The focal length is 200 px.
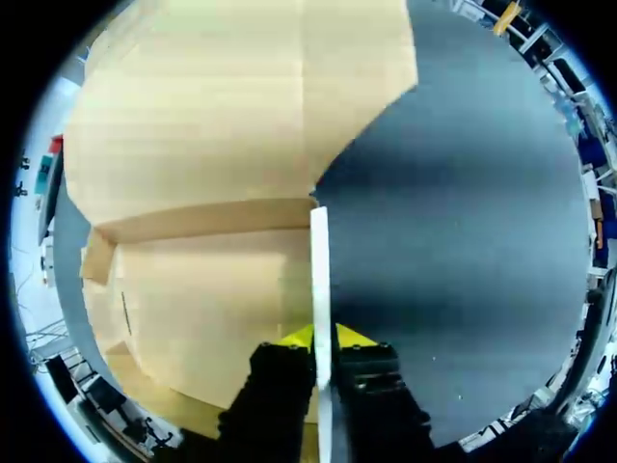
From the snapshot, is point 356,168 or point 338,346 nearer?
point 338,346

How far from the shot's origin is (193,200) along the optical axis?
0.115 meters

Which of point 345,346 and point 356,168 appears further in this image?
point 356,168

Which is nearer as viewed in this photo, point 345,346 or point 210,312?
point 345,346

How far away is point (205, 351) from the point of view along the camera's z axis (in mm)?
114

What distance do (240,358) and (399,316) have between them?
0.348ft

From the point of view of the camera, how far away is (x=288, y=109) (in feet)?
0.368

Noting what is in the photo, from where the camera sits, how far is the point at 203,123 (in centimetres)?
11.4

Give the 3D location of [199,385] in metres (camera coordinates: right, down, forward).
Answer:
(-0.102, 0.114, 0.115)

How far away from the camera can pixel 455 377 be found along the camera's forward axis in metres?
0.109

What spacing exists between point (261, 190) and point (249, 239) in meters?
0.030

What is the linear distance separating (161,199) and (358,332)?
169 mm

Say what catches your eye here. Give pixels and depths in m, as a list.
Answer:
- upright side wall (319, 270): 0.095 m

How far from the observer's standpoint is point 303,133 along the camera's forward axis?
112 mm

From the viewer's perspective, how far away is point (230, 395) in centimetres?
11.3

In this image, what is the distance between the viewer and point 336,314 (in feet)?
0.364

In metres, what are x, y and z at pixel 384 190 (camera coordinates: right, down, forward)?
(0.036, -0.033, 0.111)

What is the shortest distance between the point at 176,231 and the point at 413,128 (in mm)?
177
